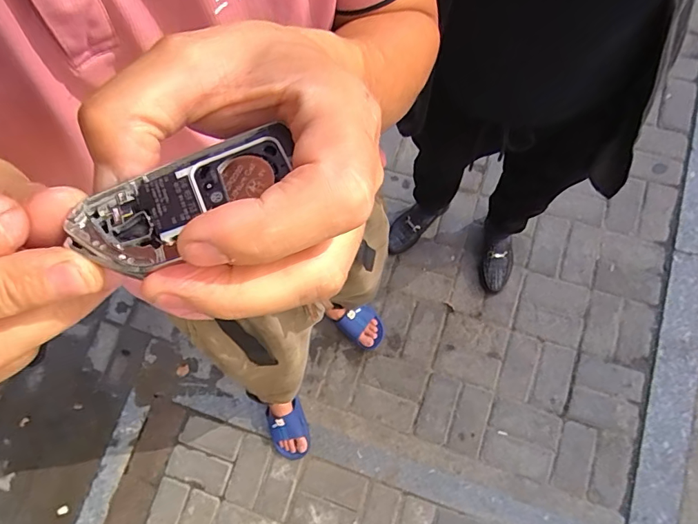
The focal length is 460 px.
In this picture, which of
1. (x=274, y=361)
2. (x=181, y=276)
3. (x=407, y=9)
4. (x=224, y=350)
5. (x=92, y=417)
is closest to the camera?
(x=181, y=276)

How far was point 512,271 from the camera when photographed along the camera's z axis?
54.61 inches

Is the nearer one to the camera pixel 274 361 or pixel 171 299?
pixel 171 299

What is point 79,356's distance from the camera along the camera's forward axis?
150.5cm

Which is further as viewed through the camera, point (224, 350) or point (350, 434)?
point (350, 434)

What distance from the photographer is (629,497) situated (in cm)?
126.0

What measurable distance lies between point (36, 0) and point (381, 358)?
1.273 meters

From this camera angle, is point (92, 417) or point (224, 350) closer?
point (224, 350)

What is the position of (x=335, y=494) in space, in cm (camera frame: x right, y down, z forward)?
(-3.9, 67.3, 131.7)

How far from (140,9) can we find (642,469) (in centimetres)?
154.9

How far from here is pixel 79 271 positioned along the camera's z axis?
13.1cm

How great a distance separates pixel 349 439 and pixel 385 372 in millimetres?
220

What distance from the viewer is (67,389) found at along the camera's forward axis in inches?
58.14

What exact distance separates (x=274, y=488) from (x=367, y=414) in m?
0.349

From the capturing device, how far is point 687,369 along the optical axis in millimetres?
1316

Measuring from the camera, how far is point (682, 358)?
4.355ft

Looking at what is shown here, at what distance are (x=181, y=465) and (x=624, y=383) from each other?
1.334 m

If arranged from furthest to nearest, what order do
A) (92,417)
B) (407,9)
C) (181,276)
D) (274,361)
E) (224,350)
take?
(92,417), (274,361), (224,350), (407,9), (181,276)

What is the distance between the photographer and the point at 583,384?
1324 mm

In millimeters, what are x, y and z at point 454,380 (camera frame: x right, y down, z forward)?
(314, 353, 1360)

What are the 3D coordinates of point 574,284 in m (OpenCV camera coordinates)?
(0.687, 0.068, 1.389)

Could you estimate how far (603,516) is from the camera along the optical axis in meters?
1.247

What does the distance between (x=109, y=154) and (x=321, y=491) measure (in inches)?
54.19
